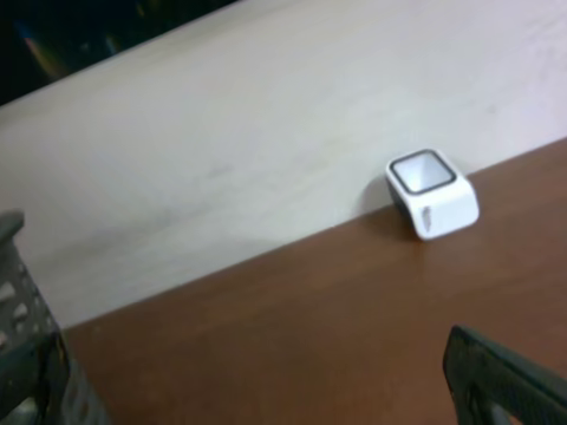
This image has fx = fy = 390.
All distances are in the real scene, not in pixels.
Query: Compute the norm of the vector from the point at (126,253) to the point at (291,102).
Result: 38.2 centimetres.
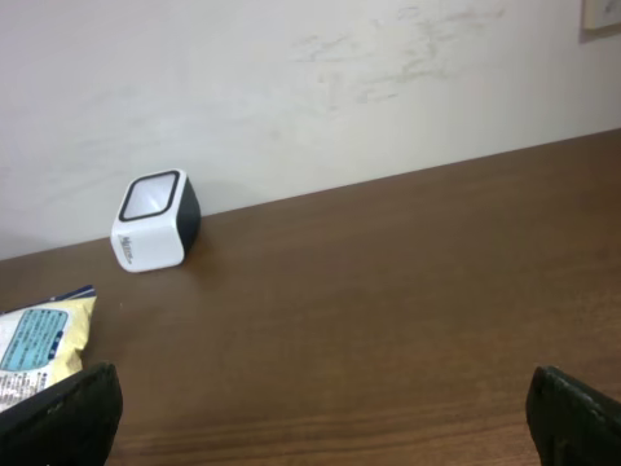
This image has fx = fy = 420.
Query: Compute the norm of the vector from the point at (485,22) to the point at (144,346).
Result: 54.7 centimetres.
